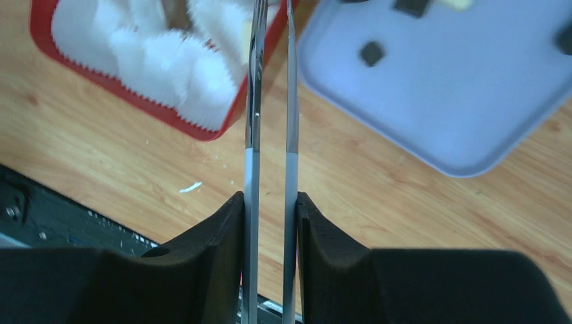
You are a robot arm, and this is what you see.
Q1. Tell me whether the tray at (467, 82) is left or right of the dark square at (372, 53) in the image.
A1. right

Q2. gripper goes 9 centimetres forward, fingertips short of the tray at (467, 82)? Reply YES or NO.
A2. YES

Q3. Moving 33 centimetres along the pointing direction, do the gripper's fingertips undershoot the dark square? Reply YES or NO.
A3. NO

